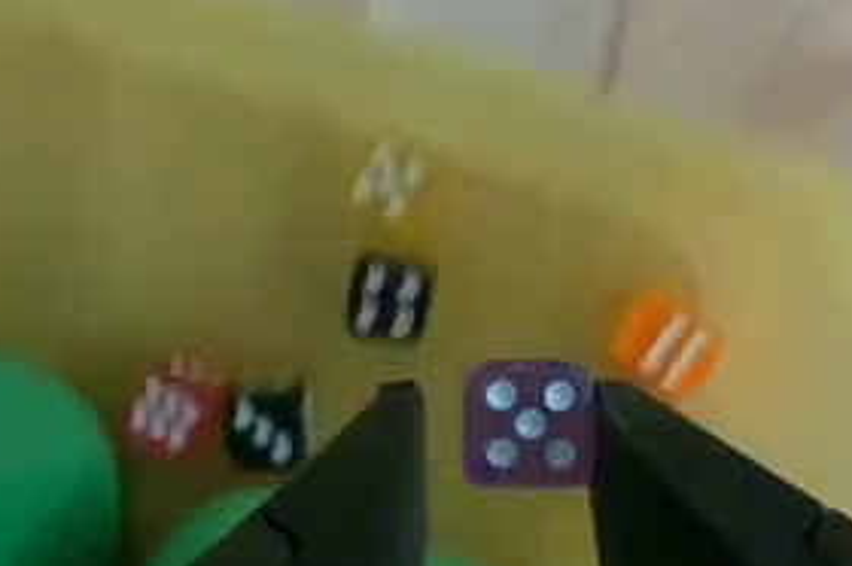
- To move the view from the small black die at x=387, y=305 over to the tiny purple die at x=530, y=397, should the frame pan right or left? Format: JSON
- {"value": "right"}
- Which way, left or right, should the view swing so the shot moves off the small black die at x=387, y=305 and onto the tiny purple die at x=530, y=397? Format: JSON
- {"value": "right"}
